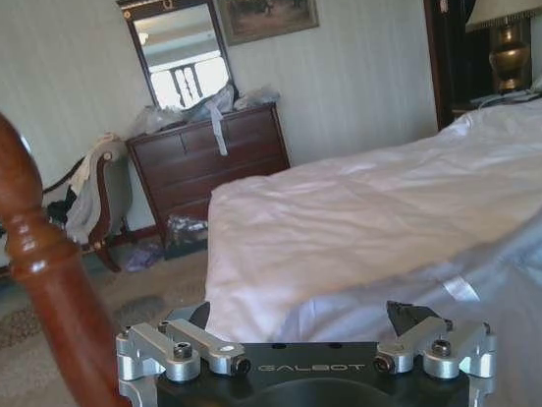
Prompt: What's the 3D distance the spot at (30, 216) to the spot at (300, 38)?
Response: ~3.31 m

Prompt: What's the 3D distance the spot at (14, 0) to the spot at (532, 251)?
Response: ~3.79 m

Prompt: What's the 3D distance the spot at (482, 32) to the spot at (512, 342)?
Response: ~3.74 m

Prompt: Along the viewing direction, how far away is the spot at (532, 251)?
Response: ~0.54 m

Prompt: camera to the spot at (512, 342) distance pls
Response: ~0.41 m

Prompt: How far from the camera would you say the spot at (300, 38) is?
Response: ~3.42 m

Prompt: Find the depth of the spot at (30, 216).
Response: ~0.50 m

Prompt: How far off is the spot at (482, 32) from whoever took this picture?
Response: ~3.38 m

